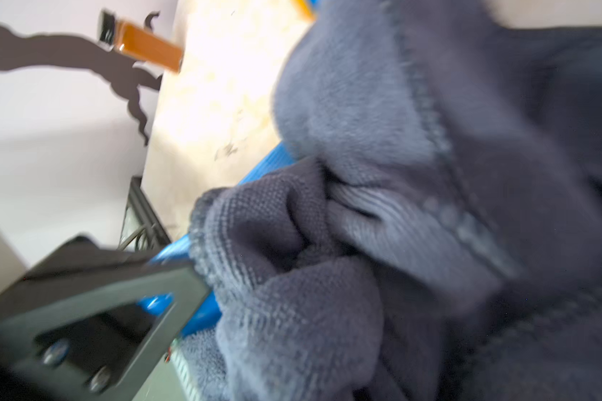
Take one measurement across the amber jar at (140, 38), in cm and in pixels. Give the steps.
Real span: about 4.5 cm
Edges: (133, 57), (145, 28)
Apparent span = sqrt((145 - 133)^2 + (57 - 28)^2) = 31 px
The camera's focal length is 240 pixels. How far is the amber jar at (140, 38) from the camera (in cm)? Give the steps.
Distance = focal length * real span / apparent span = 240 * 4.5 / 31 = 34.8 cm
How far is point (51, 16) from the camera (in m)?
0.392
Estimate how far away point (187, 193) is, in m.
0.375
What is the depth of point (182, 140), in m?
0.396
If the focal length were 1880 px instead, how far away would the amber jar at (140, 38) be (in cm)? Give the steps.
Distance = focal length * real span / apparent span = 1880 * 4.5 / 31 = 272.9 cm
